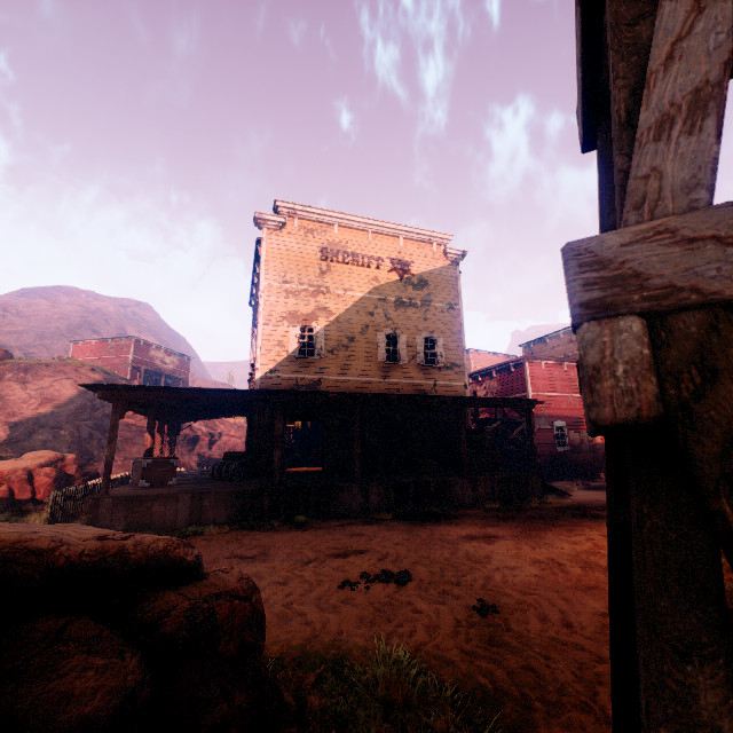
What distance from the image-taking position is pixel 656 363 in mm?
636

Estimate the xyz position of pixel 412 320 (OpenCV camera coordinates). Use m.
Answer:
(2.26, -2.26, 17.83)

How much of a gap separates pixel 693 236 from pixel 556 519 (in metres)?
11.5

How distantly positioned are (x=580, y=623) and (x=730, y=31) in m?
5.41

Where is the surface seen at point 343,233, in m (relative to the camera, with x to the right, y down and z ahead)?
(-1.12, -6.38, 17.53)

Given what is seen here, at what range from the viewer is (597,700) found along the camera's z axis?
9.77ft

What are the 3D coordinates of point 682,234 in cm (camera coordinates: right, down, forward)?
(56, -24, 66)

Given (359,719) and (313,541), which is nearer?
(359,719)

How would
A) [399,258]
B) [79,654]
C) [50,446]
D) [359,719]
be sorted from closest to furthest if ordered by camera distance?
[79,654] → [359,719] → [399,258] → [50,446]

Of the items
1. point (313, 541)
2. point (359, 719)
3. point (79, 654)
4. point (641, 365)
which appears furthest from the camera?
point (313, 541)

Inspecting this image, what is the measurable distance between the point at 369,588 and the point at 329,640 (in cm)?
155

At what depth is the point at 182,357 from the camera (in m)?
48.5

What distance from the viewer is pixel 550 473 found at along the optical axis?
837 inches

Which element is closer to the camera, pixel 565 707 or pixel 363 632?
pixel 565 707

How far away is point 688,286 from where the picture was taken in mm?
637

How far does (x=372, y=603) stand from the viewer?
4.92 metres

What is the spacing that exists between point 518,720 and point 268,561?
512 cm

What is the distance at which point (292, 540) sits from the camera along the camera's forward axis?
8445 millimetres

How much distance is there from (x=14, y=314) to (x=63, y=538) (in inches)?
3621

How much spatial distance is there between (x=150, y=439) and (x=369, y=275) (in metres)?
11.5

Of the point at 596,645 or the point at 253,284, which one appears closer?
the point at 596,645

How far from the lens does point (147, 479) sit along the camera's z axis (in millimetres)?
11141

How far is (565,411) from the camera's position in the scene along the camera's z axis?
2245 cm
